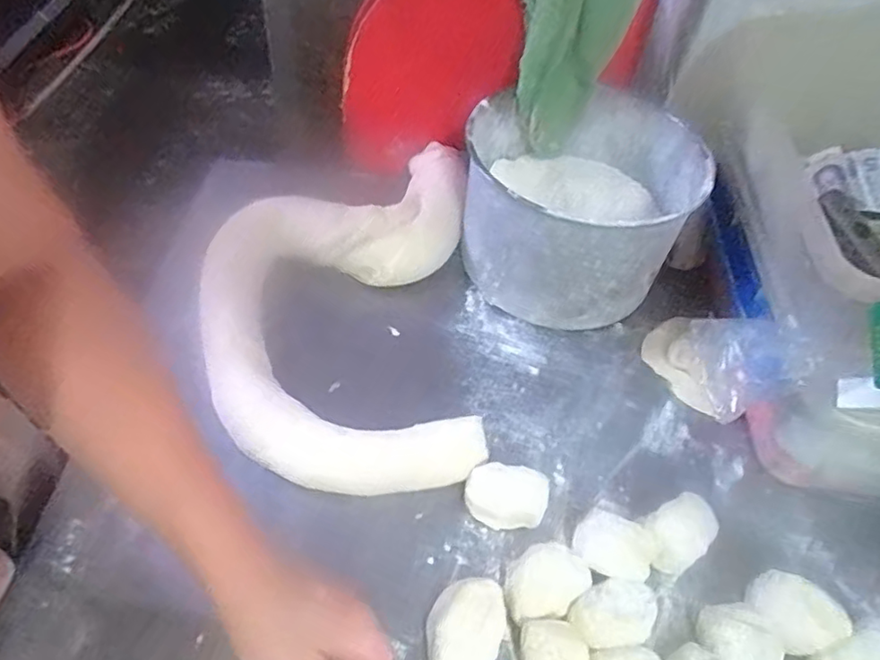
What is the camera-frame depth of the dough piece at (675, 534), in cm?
45.7
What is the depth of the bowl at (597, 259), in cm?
59.6
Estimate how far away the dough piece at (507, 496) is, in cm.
46.2
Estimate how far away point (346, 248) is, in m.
0.528
